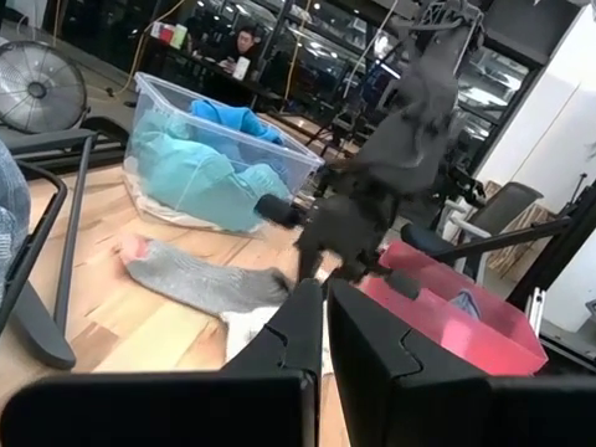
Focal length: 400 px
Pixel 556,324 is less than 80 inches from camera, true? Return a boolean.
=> false
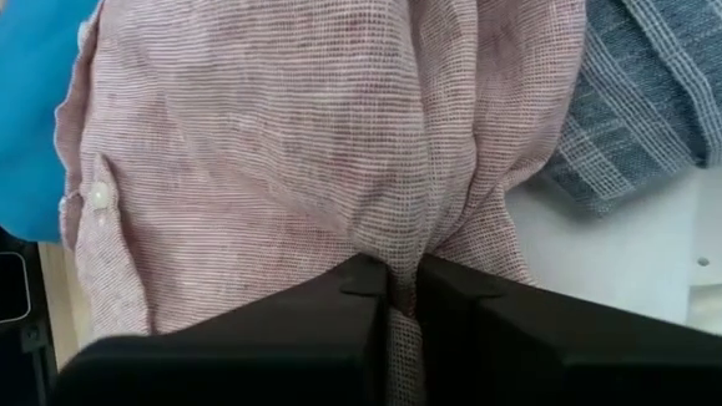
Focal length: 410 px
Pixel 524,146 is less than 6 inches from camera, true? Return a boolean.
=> true
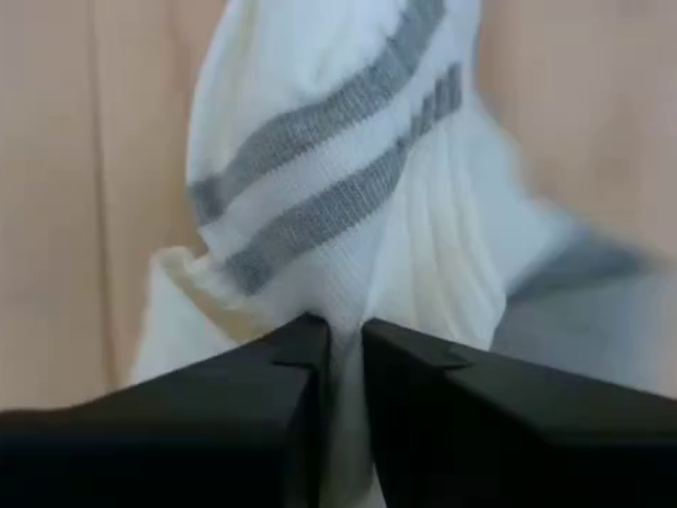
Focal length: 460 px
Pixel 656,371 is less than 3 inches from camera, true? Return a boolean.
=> false
